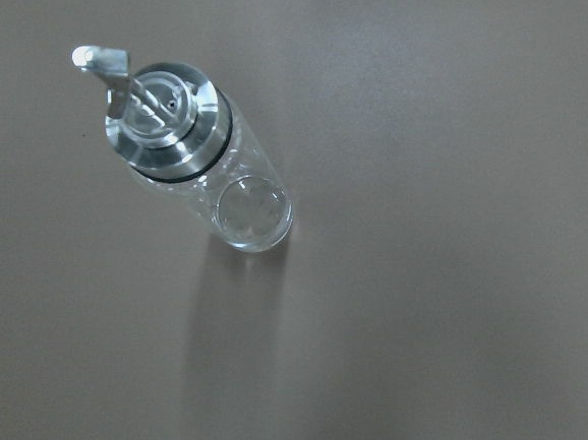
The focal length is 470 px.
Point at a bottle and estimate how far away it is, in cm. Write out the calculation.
Location: (184, 136)
Edges: (135, 177), (233, 103)
Span in pixels = √((233 − 135)² + (177 − 103)²) = 123 px
Physical span ≈ 5.5 cm
Depth = focal length × physical span / span in pixels = 470 × 5.5 / 123 = 21.0 cm
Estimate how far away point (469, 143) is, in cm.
35.9
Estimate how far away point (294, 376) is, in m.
0.32
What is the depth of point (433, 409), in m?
0.31
